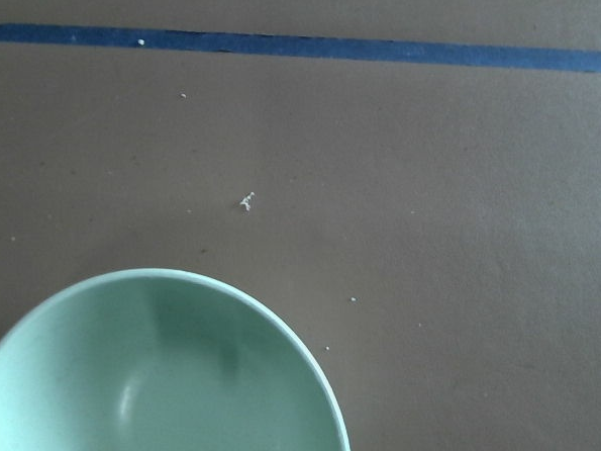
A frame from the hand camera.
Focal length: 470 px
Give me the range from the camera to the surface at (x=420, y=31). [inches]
about 8.5 in
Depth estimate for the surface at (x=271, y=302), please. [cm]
about 21.1 cm
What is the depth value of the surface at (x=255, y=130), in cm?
about 21.8 cm
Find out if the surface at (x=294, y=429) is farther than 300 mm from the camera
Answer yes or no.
no
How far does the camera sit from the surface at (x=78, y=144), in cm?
about 22.4 cm
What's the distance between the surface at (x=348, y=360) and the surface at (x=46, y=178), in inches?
about 6.5 in
